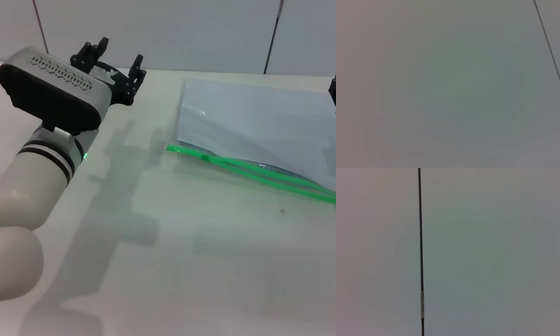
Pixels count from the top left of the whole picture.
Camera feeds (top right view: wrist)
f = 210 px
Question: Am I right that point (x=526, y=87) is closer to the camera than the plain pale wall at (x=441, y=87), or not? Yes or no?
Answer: No.

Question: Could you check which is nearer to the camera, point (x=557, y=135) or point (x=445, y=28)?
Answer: Point (x=445, y=28).

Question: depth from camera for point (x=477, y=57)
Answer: 33.8 centimetres.

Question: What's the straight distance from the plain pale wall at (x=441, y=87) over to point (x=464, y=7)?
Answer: 12.7 centimetres.

